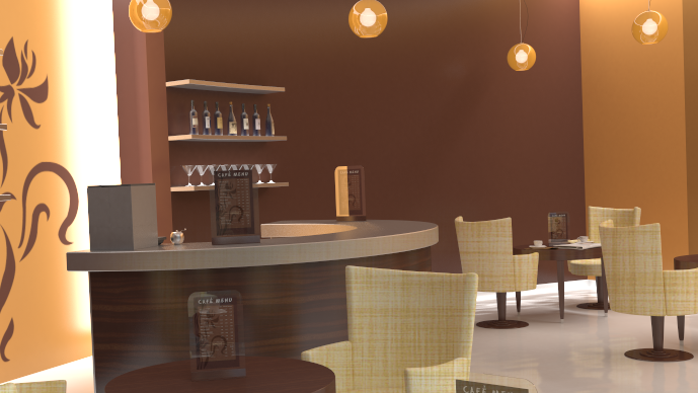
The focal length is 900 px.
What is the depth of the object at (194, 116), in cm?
748.1
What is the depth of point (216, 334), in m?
3.408
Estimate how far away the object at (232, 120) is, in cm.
789.9
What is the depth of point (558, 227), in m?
8.705
